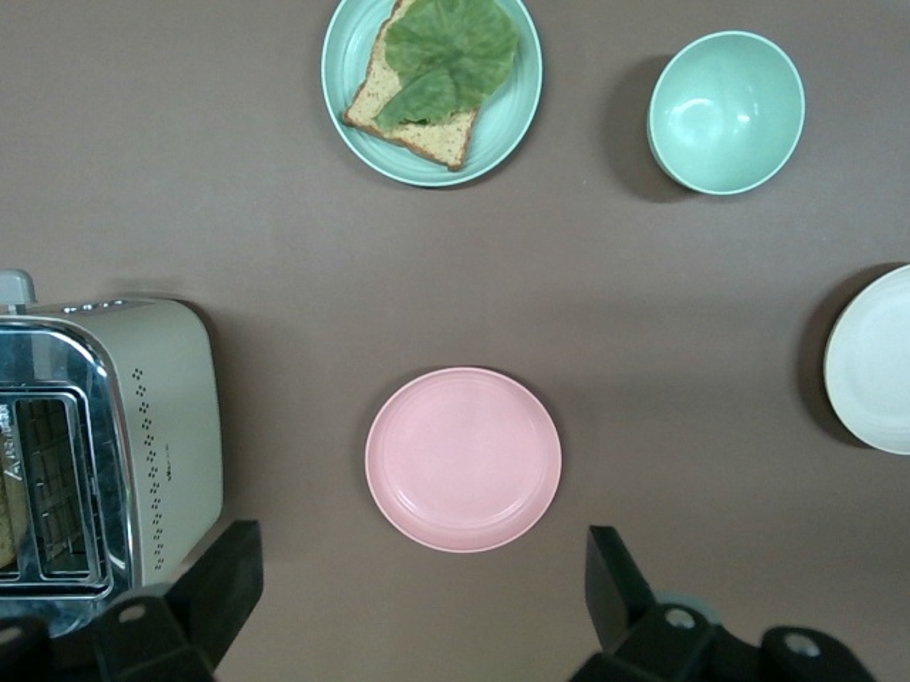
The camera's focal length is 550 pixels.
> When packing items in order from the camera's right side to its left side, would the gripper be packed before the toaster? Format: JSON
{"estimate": "yes"}
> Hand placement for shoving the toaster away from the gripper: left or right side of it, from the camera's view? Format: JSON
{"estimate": "right"}
